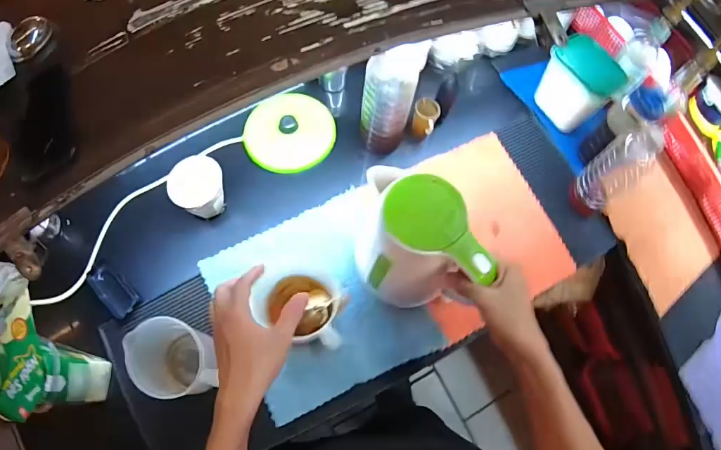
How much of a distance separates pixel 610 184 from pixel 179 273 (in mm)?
781

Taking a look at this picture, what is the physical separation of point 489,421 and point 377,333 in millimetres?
1032

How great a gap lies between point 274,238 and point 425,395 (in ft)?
3.349

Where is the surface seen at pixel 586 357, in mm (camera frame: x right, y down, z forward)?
(786, 431, 1290)

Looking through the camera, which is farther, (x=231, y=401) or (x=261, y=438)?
(x=261, y=438)

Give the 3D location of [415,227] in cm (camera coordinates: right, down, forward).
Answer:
(6.0, 0.2, 47.0)

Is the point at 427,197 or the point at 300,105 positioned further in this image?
the point at 300,105

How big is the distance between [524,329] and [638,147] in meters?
0.373

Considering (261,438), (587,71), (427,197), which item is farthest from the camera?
(587,71)

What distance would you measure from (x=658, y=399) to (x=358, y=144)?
940mm

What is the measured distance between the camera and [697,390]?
0.636 m

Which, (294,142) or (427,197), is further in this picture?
(294,142)

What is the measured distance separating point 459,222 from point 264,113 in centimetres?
44.2

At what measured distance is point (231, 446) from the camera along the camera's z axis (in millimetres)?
347

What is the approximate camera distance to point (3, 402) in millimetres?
329

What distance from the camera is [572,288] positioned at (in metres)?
0.905

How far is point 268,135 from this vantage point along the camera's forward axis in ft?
2.421

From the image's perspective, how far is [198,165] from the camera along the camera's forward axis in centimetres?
63.2

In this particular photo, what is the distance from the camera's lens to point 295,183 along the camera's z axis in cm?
73.3

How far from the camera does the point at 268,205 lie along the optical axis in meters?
0.718

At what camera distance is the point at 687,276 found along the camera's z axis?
0.752 metres

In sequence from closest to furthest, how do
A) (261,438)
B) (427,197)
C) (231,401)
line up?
(231,401)
(427,197)
(261,438)

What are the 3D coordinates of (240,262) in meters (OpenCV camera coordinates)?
(-0.189, 0.058, 0.665)
